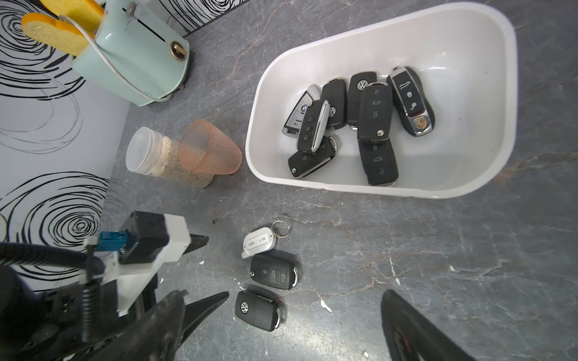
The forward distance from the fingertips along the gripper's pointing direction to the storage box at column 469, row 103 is 6.1 inches.
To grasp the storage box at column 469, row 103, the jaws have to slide right.
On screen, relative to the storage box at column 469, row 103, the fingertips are lower.
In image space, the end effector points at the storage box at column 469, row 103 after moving up.
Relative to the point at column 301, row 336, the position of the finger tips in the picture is higher.
